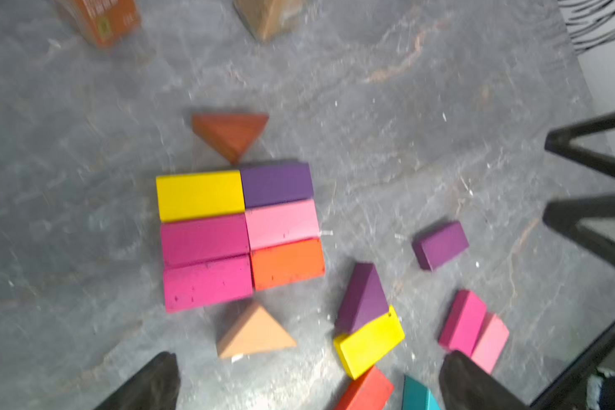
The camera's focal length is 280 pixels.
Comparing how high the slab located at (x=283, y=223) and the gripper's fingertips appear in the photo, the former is higher.
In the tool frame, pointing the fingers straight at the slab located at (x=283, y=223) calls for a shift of 19 millimeters left and 29 millimeters down.
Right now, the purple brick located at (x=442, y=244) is 235 millimeters from the gripper tips.
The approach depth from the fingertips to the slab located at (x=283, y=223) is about 137 millimeters.
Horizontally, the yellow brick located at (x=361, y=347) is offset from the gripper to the right.
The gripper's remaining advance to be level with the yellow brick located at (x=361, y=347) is 99 millimeters.
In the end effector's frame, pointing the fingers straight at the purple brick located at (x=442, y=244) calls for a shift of 138 millimeters right and 75 millimeters down.
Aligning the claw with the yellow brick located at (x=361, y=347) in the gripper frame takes 46 millimeters right and 120 millimeters down.
